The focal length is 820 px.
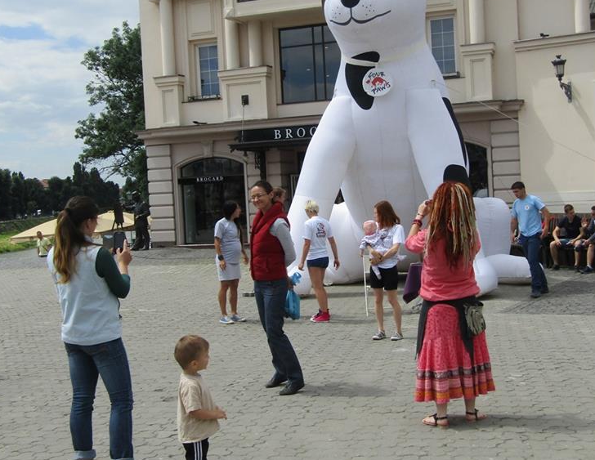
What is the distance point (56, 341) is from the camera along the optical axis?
383 inches

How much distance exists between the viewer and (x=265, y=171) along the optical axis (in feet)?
72.9

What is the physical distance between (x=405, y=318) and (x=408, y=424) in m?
4.39

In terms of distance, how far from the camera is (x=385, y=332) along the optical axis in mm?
8932

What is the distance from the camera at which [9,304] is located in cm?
1381

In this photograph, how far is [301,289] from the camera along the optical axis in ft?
37.5

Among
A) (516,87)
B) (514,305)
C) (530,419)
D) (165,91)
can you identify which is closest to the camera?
(530,419)

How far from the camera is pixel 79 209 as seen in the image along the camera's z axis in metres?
4.61

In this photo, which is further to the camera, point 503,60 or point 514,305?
point 503,60

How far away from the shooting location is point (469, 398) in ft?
17.8

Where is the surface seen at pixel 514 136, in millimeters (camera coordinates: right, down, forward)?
(5237, -2249, 19502)

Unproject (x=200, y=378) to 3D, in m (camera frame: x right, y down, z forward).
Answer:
(-0.53, 0.81, 4.50)

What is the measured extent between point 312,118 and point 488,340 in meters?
14.1

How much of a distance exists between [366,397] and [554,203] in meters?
13.7

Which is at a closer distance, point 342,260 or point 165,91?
point 342,260

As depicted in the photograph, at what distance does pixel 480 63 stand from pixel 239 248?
11421 millimetres

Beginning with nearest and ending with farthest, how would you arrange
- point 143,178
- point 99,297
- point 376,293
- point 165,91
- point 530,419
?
point 99,297
point 530,419
point 376,293
point 165,91
point 143,178

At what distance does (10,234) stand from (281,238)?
55782 millimetres

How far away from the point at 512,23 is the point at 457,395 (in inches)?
627

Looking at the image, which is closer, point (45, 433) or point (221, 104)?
point (45, 433)

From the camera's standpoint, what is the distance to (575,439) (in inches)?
195

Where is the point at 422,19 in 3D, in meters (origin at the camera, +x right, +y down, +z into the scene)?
(1.75, -2.96, 11.37)

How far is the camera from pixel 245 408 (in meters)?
6.19
